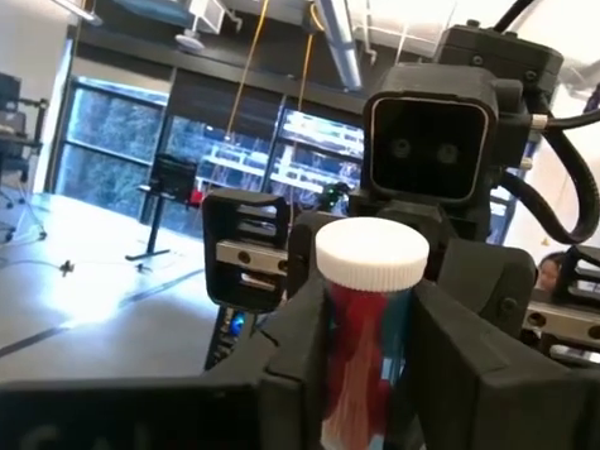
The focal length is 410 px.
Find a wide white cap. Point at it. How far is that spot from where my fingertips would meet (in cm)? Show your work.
Where the fingertips would meet: pixel (360, 298), depth ≈ 11.0 cm
Wide white cap: pixel (373, 249), depth ≈ 9.3 cm
Ahead = object depth − fingertip depth = 9.3 − 11.0 = -1.7 cm
Right of the fingertips ≈ 0.1 cm
Down from the fingertips ≈ -1.4 cm
Distance = √(ahead² + right² + down²) = √((-1.7)² + 0.1² + (-1.4)²) = 2.2 cm
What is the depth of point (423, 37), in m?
4.38
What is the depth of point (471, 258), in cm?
14.2
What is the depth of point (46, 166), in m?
4.69
